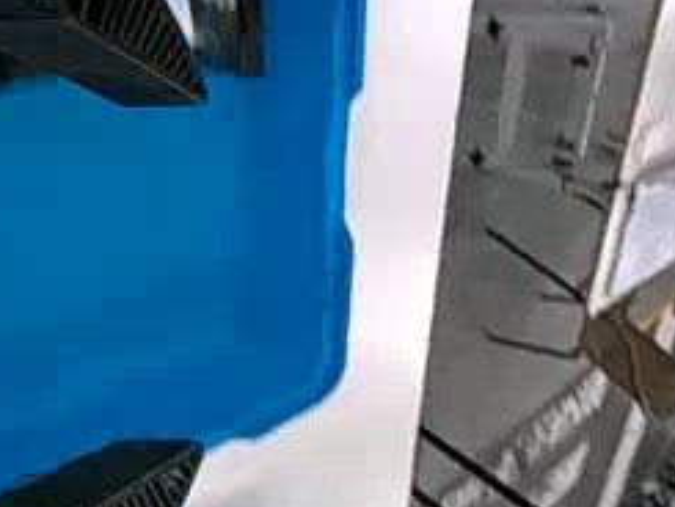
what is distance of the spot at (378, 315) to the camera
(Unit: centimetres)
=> Around 54.4 centimeters.
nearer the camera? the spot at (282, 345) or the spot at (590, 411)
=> Going with the spot at (282, 345).
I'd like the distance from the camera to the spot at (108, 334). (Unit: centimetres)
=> Looks like 37.0 centimeters.
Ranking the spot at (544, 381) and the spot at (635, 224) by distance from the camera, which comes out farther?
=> The spot at (544, 381) is further.
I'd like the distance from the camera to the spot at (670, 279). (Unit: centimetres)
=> It's about 404.7 centimeters away.
